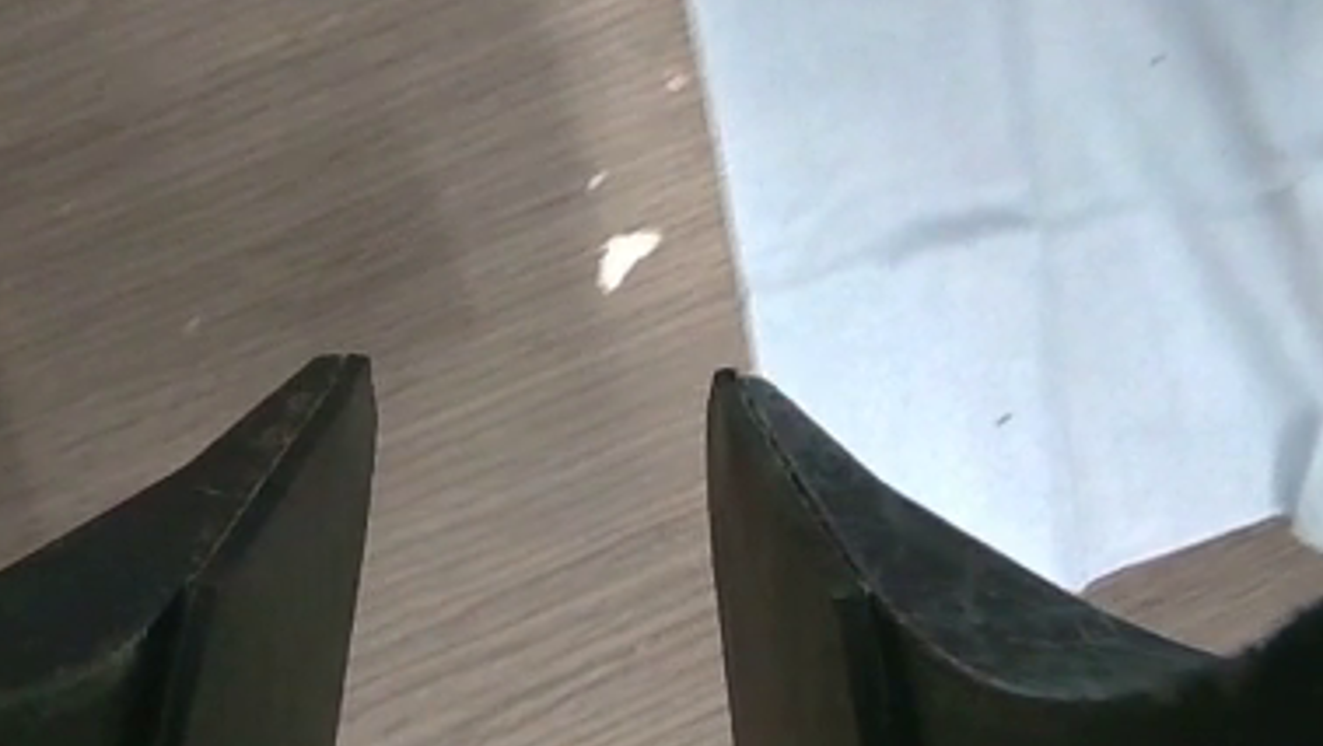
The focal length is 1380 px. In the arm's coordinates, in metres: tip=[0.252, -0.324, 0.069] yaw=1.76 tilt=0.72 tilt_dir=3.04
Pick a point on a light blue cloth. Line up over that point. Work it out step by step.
Light blue cloth: pixel (1093, 92)
Where the gripper would land: (446, 279)
Offset right in the picture ≈ 0.102 m
Offset up in the picture ≈ 0.026 m
Picture right, in the arm's axes = (cos(yaw), sin(yaw)) = (cos(1.76), sin(1.76)) = (-0.188, 0.982)
Picture up, in the arm's axes = (-sin(yaw), cos(yaw)) = (-0.982, -0.188)
Move = offset right · picture right + offset up · picture up = 0.102 · (-0.188, 0.982) + 0.026 · (-0.982, -0.188) = (-0.045, 0.095) m
Target = tip + move = (0.252, -0.324) + (-0.045, 0.095) = (0.207, -0.229) m
Distance to move = √((-0.045)² + 0.095²) = 0.105 m
Already lined up (within 0.02 m)? 0.105 ≥ 0.02, so no
